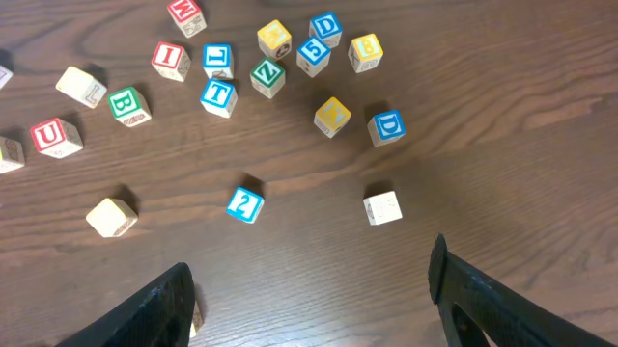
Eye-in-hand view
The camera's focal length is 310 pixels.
Turn this photo 90° to the right: does the yellow cube at 273,35 end up below or above the pale-sided cube at 56,139?

below

If the yellow block at 368,47 were moved across to the opposite side of the gripper, which way would it go in the image, left or right?

left

A person faces the camera. To push the pale-sided cube at 56,139 toward the yellow cube at 273,35, which way should they slide it, their left or right?

left

